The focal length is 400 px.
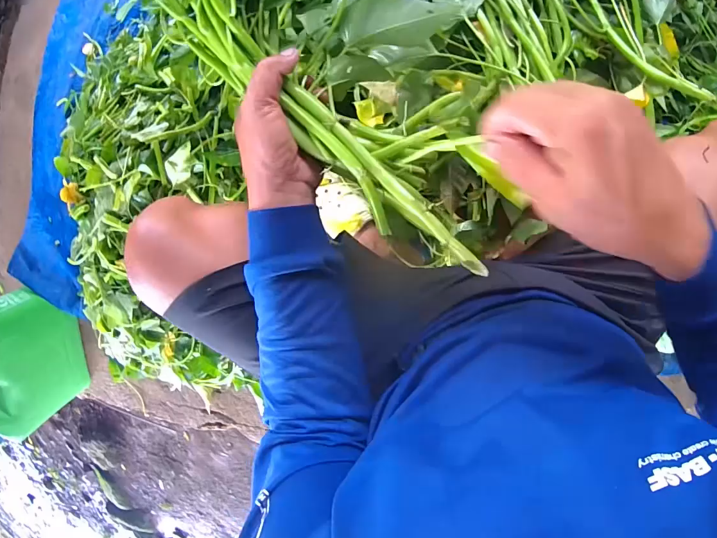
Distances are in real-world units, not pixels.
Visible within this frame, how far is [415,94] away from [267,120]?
9.70 inches

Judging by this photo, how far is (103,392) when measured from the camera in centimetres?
94.5

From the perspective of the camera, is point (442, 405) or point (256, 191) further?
point (256, 191)

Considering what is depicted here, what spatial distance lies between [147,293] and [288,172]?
0.192m

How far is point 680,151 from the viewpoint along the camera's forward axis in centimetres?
31.9

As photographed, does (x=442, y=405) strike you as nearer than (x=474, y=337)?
Yes

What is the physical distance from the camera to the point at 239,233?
0.344 meters

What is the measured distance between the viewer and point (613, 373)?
243 millimetres

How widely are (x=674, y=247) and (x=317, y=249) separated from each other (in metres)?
0.278

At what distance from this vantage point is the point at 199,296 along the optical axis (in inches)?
14.28

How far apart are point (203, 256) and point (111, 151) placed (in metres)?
0.432

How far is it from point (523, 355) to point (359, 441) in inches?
6.73

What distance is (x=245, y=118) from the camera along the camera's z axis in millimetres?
307

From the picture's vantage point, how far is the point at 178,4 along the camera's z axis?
1.015 ft

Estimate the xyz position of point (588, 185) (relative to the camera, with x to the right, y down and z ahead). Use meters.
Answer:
(0.116, -0.042, 0.174)

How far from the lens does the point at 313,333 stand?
0.344m

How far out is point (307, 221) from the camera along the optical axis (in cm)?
35.4

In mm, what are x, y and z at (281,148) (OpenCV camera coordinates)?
(-67, -98, 314)

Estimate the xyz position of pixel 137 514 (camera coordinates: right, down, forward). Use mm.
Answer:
(-1133, 1170, 1415)

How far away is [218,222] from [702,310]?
0.393 meters
